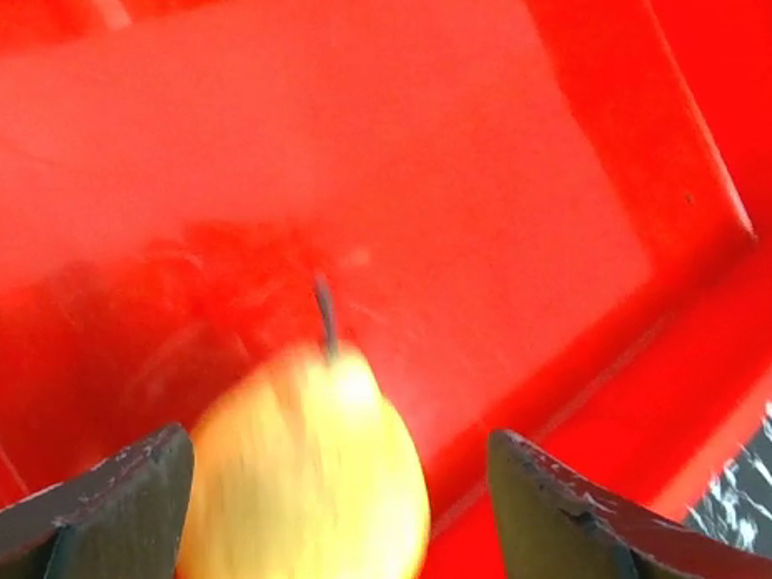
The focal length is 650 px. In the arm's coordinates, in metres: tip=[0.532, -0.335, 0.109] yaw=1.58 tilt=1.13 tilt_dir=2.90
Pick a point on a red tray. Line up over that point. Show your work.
Red tray: pixel (578, 182)
Where the gripper would land: (341, 442)
Gap right in the picture: about 0.170 m
Gap up in the picture: about 0.141 m
Picture right, in the arm's axes = (cos(yaw), sin(yaw)) = (cos(1.58), sin(1.58)) = (-0.009, 1.000)
Picture up, in the arm's axes = (-sin(yaw), cos(yaw)) = (-1.000, -0.009)
Move = gap right * picture right + gap up * picture up = 0.170 * (-0.009, 1.000) + 0.141 * (-1.000, -0.009) = (-0.143, 0.169) m
Target = tip + move = (0.532, -0.335) + (-0.143, 0.169) = (0.389, -0.166) m
Distance to move = sqrt((-0.143)^2 + 0.169^2) = 0.221 m
Lined up to begin with (within 0.02 m)? 0.221 >= 0.02, so no
